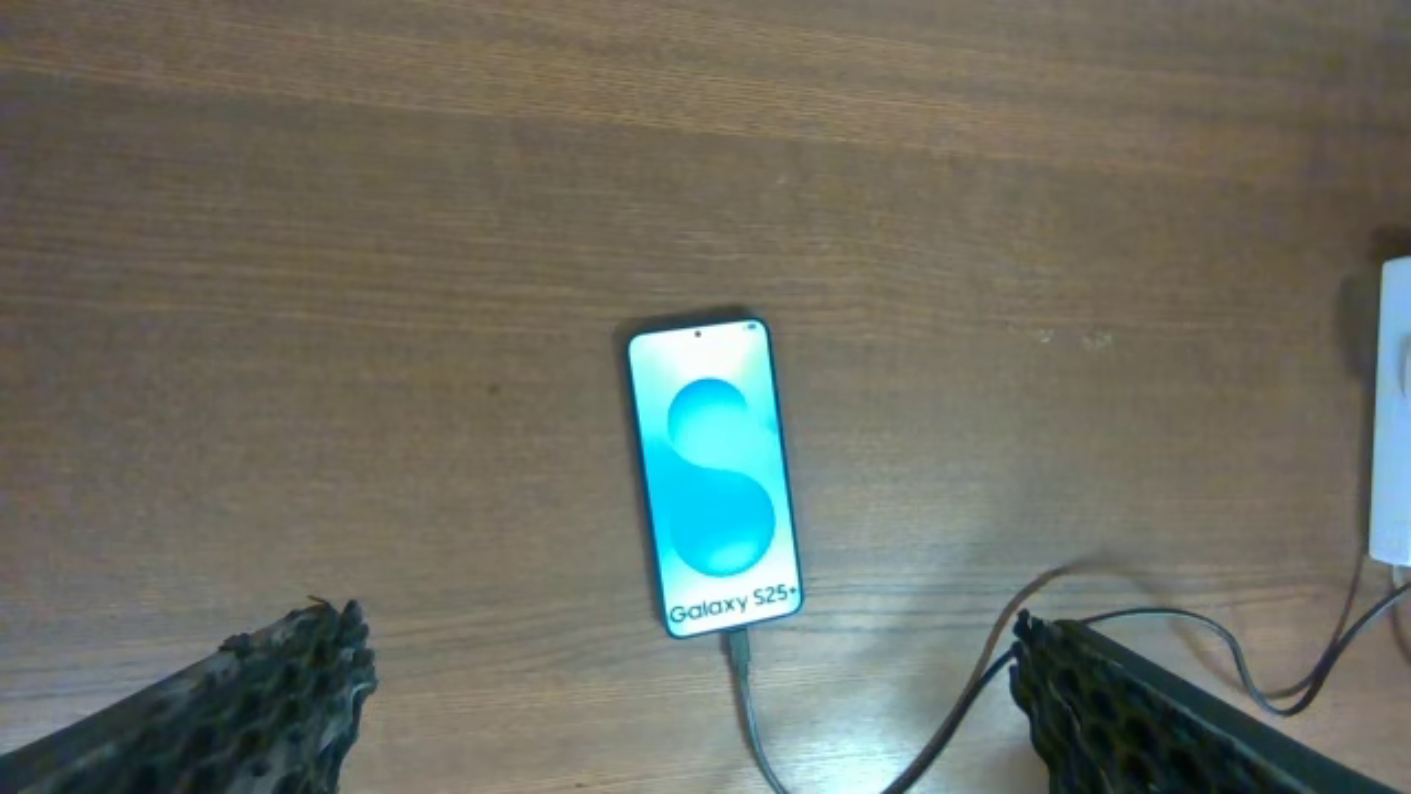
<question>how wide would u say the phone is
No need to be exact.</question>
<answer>about 7 cm</answer>
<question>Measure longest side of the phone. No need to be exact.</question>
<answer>about 16 cm</answer>
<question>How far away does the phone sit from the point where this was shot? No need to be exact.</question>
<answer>about 36 cm</answer>
